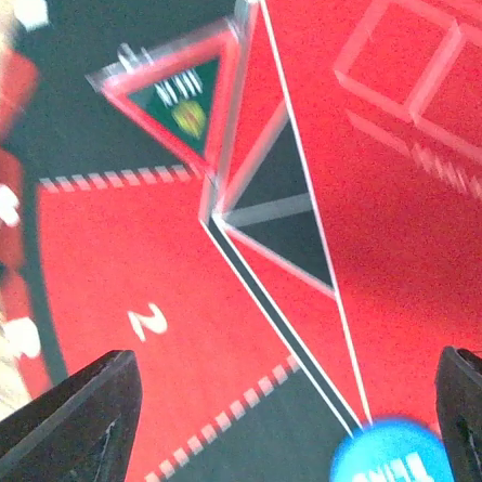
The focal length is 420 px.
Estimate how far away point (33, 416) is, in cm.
6.2
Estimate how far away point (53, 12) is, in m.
0.198
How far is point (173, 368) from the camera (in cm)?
17.6
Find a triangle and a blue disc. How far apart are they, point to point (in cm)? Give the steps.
Triangle: pixel (176, 94), depth ~ 18.5 cm
Blue disc: pixel (396, 450), depth ~ 16.4 cm
Offset across the image ~ 17.2 cm
Depth offset = 18.5 - 16.4 = 2.1 cm
Distance = sqrt(offset across the image**2 + depth offset**2) = sqrt(17.2**2 + 2.1**2) = 17.3 cm
